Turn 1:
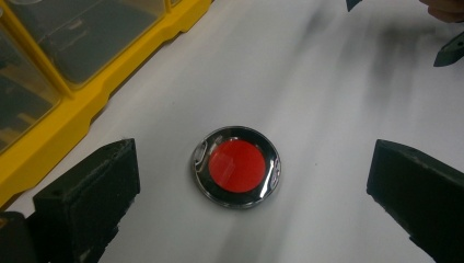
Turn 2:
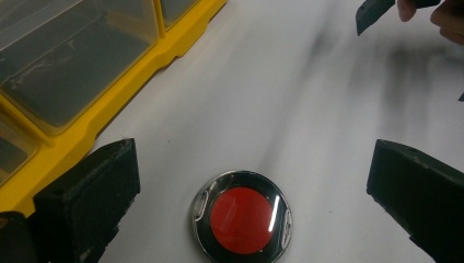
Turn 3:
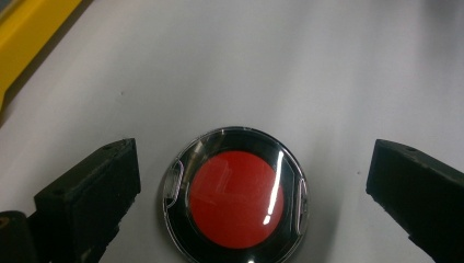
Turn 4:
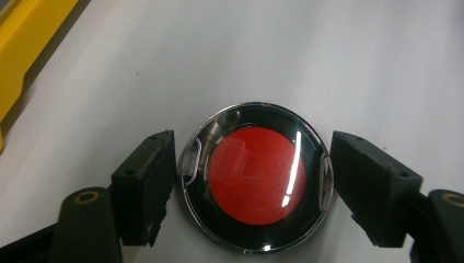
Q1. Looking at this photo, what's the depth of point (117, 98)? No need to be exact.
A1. 12 cm.

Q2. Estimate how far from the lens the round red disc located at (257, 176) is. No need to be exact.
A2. 10 cm.

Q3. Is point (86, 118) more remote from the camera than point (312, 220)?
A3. Yes.

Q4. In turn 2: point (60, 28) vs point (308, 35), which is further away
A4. Point (308, 35).

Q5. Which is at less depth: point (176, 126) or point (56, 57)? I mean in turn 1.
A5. Point (56, 57).

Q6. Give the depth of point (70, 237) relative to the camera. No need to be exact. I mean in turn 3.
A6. 6 cm.

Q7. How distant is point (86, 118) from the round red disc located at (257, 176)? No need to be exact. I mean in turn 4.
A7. 9 cm.

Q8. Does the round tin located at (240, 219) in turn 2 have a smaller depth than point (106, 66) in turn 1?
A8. Yes.

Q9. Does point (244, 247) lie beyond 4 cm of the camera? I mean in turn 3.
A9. Yes.

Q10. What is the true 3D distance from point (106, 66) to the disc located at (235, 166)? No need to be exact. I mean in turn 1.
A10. 13 cm.

